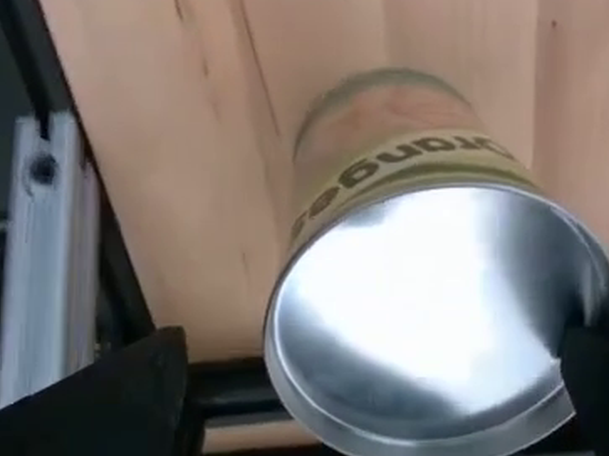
To reach the can seen at <445, 272>, the hand has to go right.
Measured from the camera, the can seen at <445, 272> is 11 cm away.
